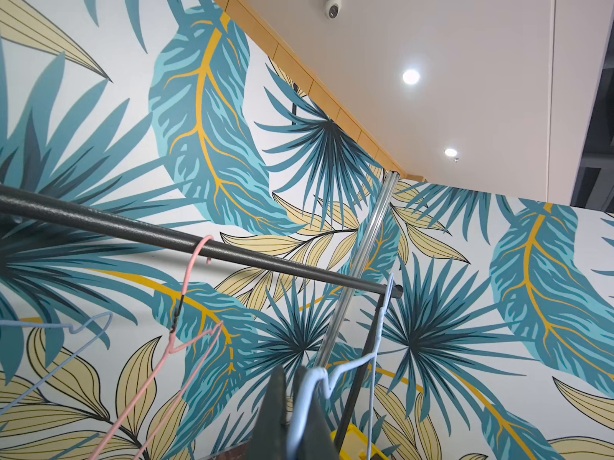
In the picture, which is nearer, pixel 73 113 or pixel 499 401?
pixel 73 113

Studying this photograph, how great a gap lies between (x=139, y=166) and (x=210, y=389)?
552 mm

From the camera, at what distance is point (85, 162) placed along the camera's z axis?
0.36m

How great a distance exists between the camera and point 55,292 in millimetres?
380

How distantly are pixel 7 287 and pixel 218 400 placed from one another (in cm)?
54.0

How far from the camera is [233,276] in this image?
2.045 ft

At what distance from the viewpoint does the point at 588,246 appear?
63.2 cm

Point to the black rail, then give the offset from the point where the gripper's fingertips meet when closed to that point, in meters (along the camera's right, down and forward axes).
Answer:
[120,227], offset (-0.126, -0.052, 0.078)

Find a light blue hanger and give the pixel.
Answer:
(311, 376)

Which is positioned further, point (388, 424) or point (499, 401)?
point (388, 424)

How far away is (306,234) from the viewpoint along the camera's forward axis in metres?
0.77

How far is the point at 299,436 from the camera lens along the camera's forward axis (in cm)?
6.5

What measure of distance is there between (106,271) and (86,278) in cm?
2.8

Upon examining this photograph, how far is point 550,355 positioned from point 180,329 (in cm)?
84.4

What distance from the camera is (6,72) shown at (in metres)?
0.29

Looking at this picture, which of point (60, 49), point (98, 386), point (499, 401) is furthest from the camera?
point (499, 401)

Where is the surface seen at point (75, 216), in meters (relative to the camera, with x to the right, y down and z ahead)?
(-0.148, -0.008, 0.154)

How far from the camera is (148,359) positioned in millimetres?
519

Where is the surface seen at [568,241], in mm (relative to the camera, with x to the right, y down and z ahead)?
(615, 25, 654)
